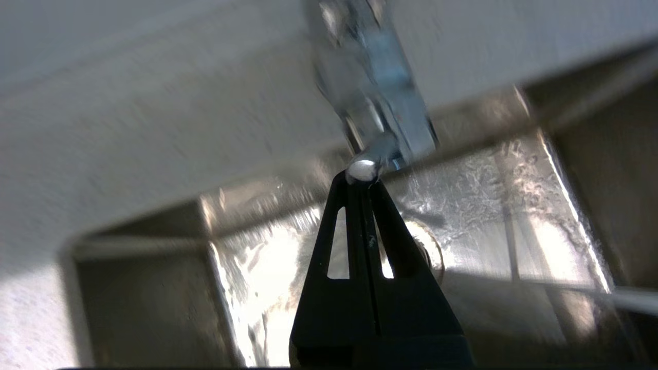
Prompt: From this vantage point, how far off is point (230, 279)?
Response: Approximately 43.7cm

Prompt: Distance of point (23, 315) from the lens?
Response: Approximately 23.5cm

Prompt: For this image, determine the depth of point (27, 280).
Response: Approximately 23.7cm

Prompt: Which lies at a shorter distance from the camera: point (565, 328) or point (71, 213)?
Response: Point (71, 213)

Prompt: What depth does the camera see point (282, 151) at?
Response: Approximately 23.4cm

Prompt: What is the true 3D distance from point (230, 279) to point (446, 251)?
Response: Approximately 28.2cm

